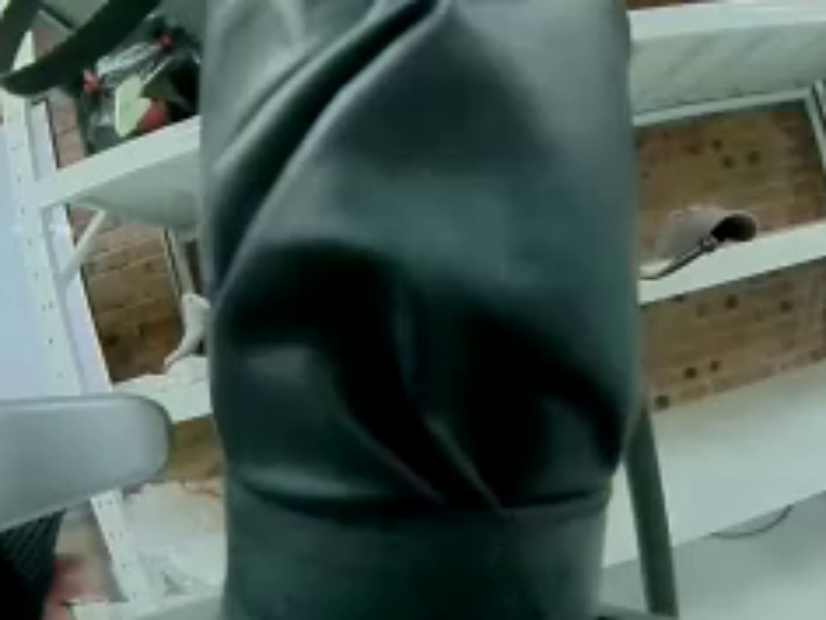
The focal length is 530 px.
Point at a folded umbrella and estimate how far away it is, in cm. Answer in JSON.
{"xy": [414, 348], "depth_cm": 6.6}
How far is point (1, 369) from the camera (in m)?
0.967
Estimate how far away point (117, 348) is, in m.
1.491
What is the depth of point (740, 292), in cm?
146.6
